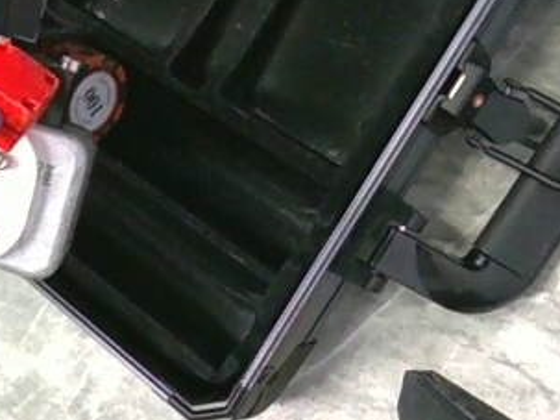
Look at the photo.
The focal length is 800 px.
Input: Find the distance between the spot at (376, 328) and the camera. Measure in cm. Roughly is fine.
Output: Depth: 34 centimetres.
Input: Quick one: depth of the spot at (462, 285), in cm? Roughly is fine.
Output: Looks like 30 centimetres.
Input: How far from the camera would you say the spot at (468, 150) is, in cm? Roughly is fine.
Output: It's 33 centimetres away.
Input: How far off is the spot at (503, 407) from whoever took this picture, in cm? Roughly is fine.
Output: The camera is 32 centimetres from the spot at (503, 407).
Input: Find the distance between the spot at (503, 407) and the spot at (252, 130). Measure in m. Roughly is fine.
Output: It's about 0.15 metres.
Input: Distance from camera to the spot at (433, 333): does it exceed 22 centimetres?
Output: Yes
